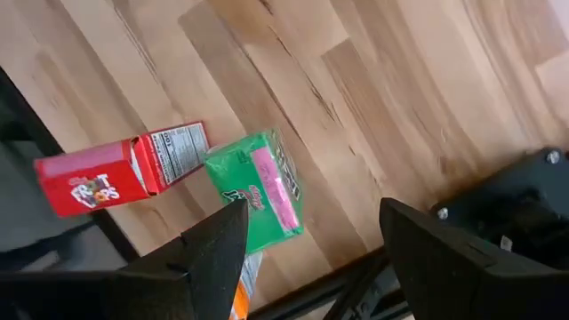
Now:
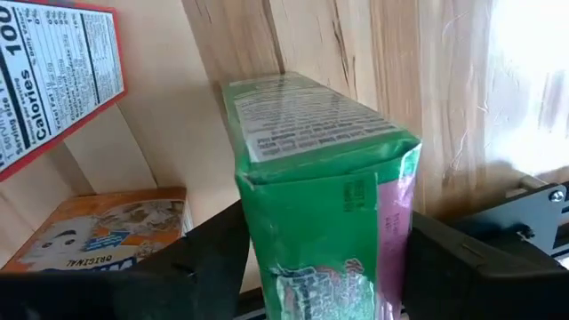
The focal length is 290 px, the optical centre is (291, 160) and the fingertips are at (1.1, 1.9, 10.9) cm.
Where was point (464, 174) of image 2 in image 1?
[459, 160]
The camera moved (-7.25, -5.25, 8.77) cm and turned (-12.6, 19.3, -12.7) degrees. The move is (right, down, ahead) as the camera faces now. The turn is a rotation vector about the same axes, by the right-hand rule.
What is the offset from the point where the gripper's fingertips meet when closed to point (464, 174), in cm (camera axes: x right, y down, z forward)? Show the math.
Match in image 1: (459, 160)
Lens distortion: small
With the camera's turn undone = (459, 160) rotated by (12.6, -19.3, 12.7) degrees = (351, 122)
Shift in x = 351 - 464 = -113 px
Pixels from centre = 351 - 291 = 60 px
Depth = (focal length * move right - pixels from centre * move ahead) / shift = (290 * (-7.25) - 60 * 8.77) / (-113) = (-2102.5 - 526.2) / (-113) = -2628.7 / (-113) = 23.3 cm
Right of the camera ~ 14.1 cm
Down from the camera ~ 1.1 cm
From the fingertips = (right, down, depth) - fingertips = (14.1, 1.1, 23.3) - (1.1, 1.9, 10.9) = (13.0, -0.8, 12.4) cm
Would closing now pinch that exact spot? no
